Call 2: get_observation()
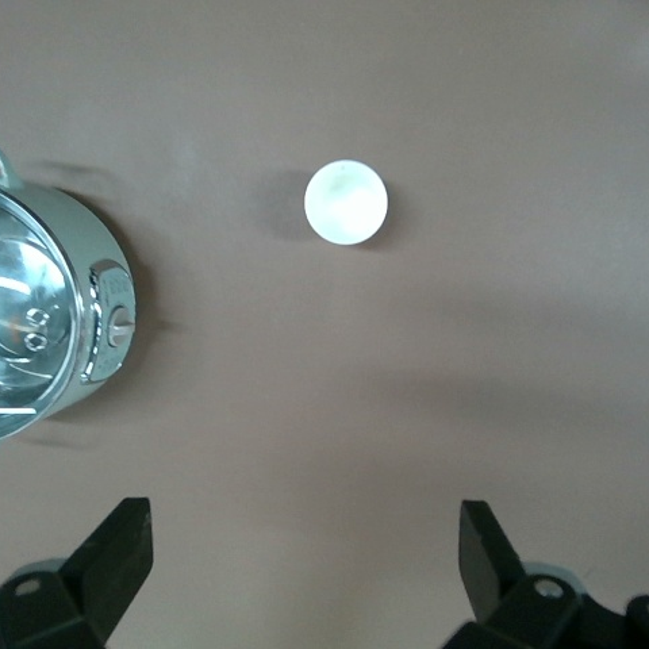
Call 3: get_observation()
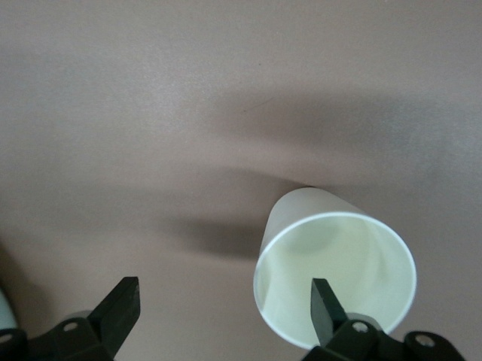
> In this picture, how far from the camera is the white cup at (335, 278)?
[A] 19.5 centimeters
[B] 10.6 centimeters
A
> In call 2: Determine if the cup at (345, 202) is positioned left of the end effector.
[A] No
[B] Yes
A
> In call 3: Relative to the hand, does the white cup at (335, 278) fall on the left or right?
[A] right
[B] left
A
